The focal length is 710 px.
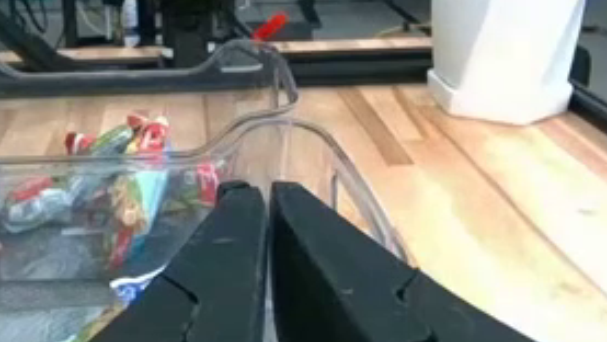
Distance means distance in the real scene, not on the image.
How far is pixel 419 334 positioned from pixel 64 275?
0.385 m

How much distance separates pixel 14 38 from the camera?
2.252 ft

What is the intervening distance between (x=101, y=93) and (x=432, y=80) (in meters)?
0.334

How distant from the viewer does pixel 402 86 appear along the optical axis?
778mm

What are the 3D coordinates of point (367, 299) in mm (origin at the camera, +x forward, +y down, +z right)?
(73, 12, 6)

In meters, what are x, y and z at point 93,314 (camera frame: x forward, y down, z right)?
(0.385, 0.077, -0.114)

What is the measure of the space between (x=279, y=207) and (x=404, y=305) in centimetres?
2.9

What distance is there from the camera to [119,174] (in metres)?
0.458

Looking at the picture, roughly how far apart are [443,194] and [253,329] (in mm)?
493

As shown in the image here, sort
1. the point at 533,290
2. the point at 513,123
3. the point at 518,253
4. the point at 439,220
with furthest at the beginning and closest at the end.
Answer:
1. the point at 513,123
2. the point at 439,220
3. the point at 518,253
4. the point at 533,290

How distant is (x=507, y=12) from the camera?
0.631 m

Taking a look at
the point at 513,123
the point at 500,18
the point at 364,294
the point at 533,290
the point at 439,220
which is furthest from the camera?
the point at 513,123

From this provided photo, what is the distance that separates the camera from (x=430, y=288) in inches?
2.99

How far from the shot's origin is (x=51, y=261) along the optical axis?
1.400ft

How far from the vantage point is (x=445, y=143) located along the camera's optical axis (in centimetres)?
63.5

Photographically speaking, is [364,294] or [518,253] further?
[518,253]

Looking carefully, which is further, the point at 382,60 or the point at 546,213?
the point at 382,60

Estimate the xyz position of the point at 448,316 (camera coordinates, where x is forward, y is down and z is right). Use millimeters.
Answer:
(71, 13, 13)

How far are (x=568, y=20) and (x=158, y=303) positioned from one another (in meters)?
0.644

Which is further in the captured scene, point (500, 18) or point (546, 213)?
point (500, 18)

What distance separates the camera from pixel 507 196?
21.69 inches

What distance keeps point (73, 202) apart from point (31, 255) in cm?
4.6

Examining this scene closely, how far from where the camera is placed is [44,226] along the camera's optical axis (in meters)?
0.453
